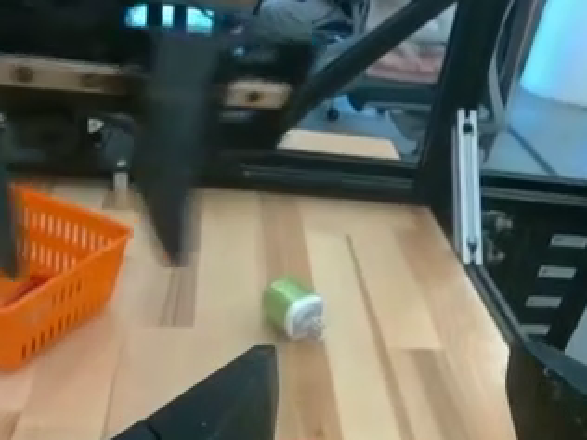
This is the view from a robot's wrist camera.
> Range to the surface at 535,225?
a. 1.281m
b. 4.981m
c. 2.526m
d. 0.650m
d
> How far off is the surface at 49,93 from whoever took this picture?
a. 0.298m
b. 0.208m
b
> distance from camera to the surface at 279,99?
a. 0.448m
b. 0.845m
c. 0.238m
c
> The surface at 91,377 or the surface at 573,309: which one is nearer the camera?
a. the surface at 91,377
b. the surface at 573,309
a
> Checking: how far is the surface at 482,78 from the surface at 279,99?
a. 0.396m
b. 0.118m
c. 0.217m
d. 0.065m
a
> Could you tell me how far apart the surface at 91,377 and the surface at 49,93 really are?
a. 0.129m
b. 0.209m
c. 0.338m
b
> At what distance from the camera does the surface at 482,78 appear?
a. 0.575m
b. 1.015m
a
